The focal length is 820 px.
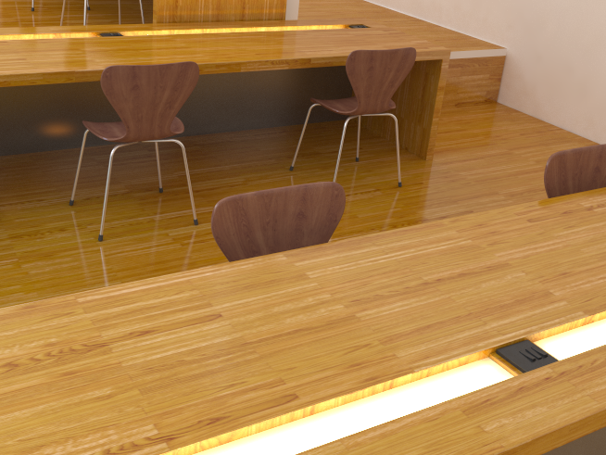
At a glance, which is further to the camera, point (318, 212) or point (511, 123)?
point (511, 123)

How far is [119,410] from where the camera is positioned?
137 cm

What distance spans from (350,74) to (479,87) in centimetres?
215

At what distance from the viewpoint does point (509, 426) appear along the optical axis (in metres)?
1.43

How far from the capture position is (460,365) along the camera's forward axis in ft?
5.30

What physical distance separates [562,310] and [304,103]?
10.2 feet

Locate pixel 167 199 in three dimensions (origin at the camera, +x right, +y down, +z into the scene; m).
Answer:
(-0.60, -0.12, 3.63)

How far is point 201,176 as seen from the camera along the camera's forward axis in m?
3.91

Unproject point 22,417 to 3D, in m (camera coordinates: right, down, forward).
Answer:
(-0.45, 0.30, 1.33)

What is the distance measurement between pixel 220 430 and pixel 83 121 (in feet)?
7.14

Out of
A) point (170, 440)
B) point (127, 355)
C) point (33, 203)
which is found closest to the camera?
point (170, 440)

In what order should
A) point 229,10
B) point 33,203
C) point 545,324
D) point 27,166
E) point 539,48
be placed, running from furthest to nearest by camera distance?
1. point 539,48
2. point 229,10
3. point 27,166
4. point 33,203
5. point 545,324

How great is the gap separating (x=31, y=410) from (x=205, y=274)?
55cm

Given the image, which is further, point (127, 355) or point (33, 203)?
point (33, 203)

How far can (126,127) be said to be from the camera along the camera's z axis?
3107 mm

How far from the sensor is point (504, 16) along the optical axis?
5475mm

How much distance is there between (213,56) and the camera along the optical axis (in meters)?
3.59

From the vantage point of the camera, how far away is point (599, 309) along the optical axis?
184 centimetres

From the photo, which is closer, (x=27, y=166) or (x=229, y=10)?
(x=27, y=166)

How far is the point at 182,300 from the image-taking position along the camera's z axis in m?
1.70

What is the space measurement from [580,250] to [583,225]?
0.17 m

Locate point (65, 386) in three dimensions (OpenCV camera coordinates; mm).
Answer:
(-404, 271, 1409)

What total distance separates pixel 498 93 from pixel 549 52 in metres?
0.52
